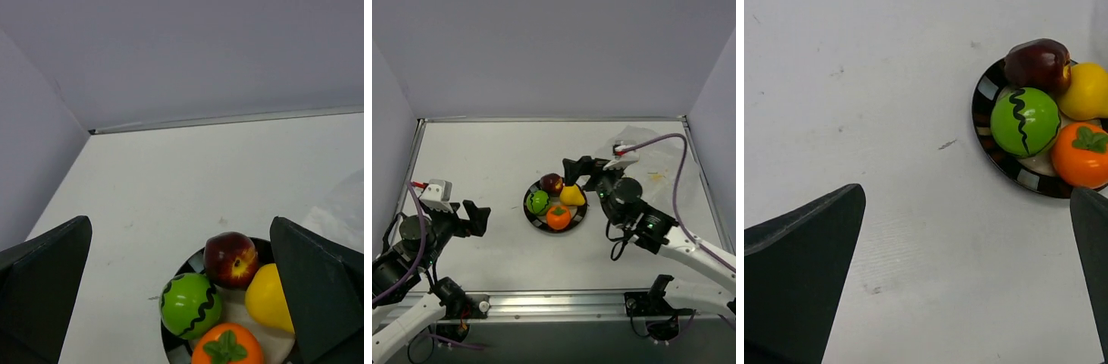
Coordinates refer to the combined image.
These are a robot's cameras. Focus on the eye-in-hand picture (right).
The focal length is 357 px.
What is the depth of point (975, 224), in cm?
41.1
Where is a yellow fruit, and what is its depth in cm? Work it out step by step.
Position in the image: (1088, 92)
Edges: (1073, 66), (1095, 119)
Apparent size = √((1095 − 1073)² + (119 − 66)²) = 57 px
Physical size ≈ 7.5 cm
Distance = focal length × physical size ÷ apparent size = 357 × 7.5 ÷ 57 = 47.0 cm
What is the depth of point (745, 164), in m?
0.386
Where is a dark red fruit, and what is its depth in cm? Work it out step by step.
Position in the image: (1038, 64)
Edges: (1004, 64), (1069, 67)
Apparent size = √((1069 − 1004)² + (67 − 64)²) = 65 px
Physical size ≈ 8.0 cm
Distance = focal length × physical size ÷ apparent size = 357 × 8.0 ÷ 65 = 43.9 cm
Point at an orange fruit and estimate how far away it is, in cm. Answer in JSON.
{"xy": [1086, 154], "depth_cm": 40.0}
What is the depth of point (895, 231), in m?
0.389
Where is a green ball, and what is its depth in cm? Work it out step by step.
Position in the image: (1024, 120)
Edges: (993, 108), (1056, 136)
Apparent size = √((1056 − 993)² + (136 − 108)²) = 69 px
Physical size ≈ 7.7 cm
Distance = focal length × physical size ÷ apparent size = 357 × 7.7 ÷ 69 = 39.8 cm
